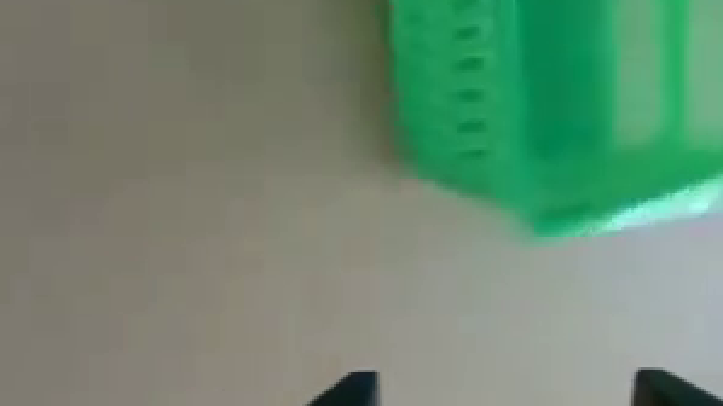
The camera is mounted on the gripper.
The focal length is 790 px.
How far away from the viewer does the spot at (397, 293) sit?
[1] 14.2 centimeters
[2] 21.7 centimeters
2

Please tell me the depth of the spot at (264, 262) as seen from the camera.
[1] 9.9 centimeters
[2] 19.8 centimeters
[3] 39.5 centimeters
2

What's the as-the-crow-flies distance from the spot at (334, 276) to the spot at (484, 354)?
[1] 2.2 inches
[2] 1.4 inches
1

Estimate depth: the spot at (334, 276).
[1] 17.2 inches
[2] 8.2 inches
2

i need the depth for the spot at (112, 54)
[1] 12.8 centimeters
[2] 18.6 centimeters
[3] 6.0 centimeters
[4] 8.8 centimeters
2

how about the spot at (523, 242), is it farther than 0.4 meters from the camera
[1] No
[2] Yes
1

